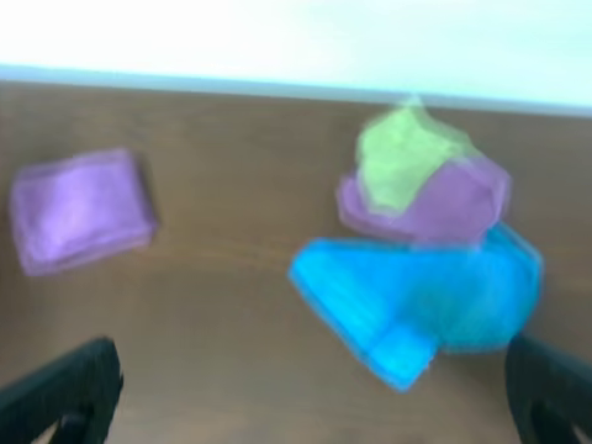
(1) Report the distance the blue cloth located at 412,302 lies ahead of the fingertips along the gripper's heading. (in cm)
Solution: 32.4 centimetres
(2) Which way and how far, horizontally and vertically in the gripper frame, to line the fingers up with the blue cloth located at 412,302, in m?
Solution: 0.125 metres right, then 0.218 metres down
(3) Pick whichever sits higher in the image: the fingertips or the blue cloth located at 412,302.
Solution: the blue cloth located at 412,302
